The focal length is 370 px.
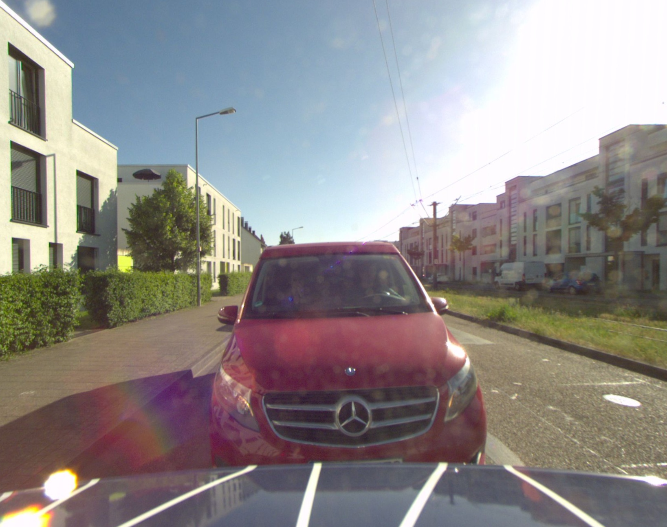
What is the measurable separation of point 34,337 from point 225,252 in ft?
100

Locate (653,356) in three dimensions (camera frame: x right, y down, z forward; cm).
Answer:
(491, 145, 589)

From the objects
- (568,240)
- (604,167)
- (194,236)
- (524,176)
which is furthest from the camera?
(524,176)

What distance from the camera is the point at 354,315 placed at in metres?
3.97

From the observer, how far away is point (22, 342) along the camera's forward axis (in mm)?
6495

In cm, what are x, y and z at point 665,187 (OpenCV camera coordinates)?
(2415, -551, 2851)

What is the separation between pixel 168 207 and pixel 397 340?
1583 cm

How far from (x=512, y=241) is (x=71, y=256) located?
4859 centimetres

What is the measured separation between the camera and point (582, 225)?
3610 centimetres

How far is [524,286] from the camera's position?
31.7 metres

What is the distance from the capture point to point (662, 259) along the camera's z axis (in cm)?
2801

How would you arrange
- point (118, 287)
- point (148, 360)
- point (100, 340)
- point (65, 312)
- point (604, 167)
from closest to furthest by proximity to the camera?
1. point (148, 360)
2. point (65, 312)
3. point (100, 340)
4. point (118, 287)
5. point (604, 167)

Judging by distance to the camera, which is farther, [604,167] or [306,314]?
[604,167]

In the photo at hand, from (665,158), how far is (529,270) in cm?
1162

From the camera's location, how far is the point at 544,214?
41.7 metres

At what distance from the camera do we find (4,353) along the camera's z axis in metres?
6.10

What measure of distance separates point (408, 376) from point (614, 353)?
578 centimetres

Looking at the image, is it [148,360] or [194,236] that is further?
[194,236]

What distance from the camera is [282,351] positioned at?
2.59m

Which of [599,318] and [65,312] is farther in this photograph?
[599,318]

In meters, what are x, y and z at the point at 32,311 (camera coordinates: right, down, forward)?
(-5.55, 0.89, 6.54)

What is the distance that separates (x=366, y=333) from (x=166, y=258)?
16098mm

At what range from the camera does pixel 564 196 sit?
127ft
